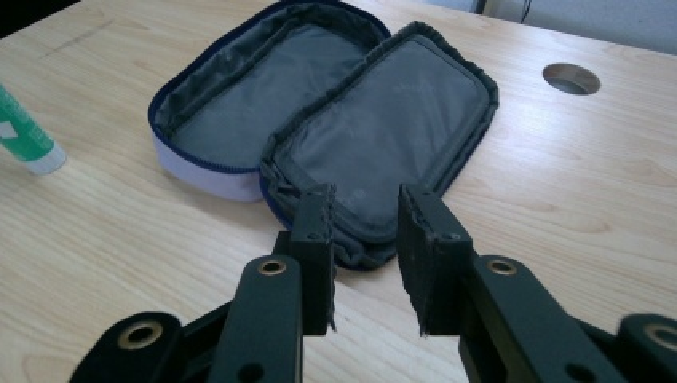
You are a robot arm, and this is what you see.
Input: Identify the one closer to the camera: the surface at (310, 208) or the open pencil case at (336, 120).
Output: The surface at (310, 208) is nearer.
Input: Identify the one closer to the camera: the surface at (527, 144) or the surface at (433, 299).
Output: The surface at (433, 299) is nearer.
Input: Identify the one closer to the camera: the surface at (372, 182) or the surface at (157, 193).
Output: The surface at (372, 182) is nearer.
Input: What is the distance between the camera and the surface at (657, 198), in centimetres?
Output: Roughly 23.7 cm from the viewpoint.
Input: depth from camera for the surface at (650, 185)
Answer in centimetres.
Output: About 24.4 cm.
